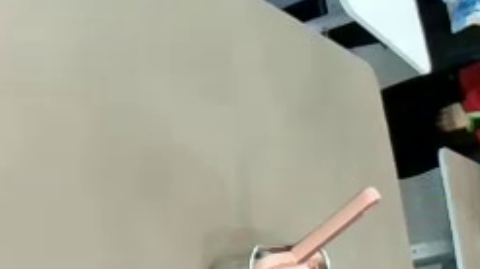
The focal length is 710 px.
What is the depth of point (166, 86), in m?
0.709
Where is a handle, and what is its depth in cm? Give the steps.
Position in the image: (367, 197)
Opposite edges: (295, 257), (376, 192)
Apparent span = √((376 - 295)² + (257 - 192)²) = 104 px
Actual span ≈ 10.4 cm
Depth = focal length · actual span / apparent span = 710 · 10.4 / 104 = 71.0 cm
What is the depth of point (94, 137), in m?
0.596
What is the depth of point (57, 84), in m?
0.573
